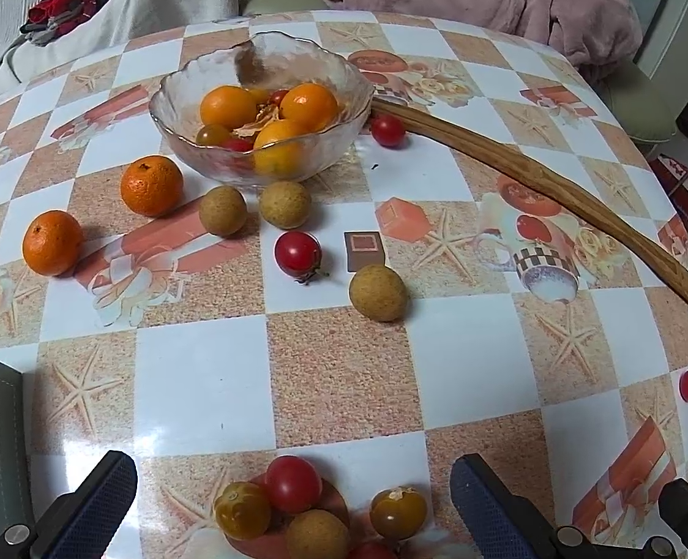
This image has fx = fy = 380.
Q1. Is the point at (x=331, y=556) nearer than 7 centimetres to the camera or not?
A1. Nope

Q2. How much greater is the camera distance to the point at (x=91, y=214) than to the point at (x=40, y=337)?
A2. Around 4.3 centimetres

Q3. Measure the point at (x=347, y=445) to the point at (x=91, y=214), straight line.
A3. Around 20.6 centimetres

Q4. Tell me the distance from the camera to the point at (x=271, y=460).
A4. Around 14.4 centimetres

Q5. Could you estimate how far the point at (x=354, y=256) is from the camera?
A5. Around 19.7 centimetres

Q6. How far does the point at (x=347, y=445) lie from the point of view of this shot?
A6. Around 15.0 centimetres

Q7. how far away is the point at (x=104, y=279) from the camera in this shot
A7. Around 17.9 centimetres

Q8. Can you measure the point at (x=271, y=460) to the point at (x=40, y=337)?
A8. Around 14.7 centimetres

